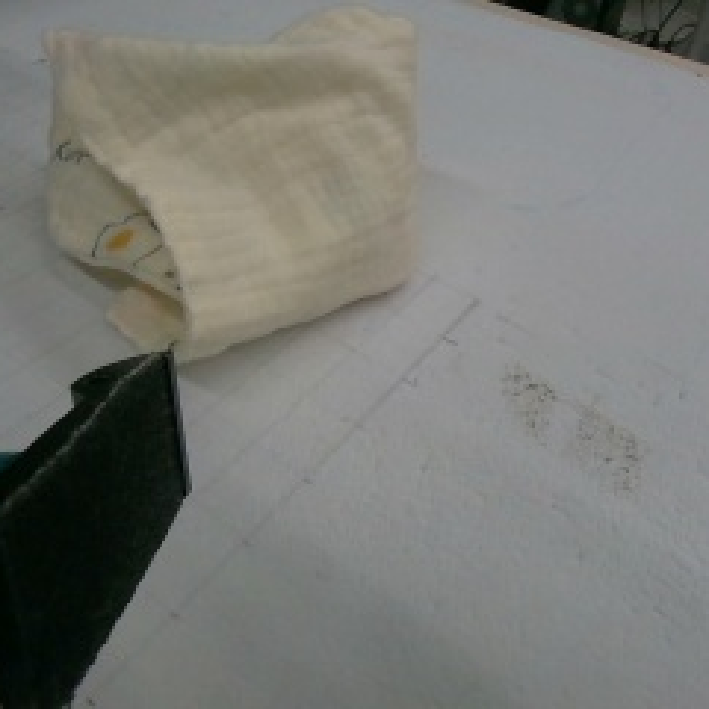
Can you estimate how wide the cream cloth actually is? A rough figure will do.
13 centimetres
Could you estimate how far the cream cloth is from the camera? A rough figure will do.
21 centimetres
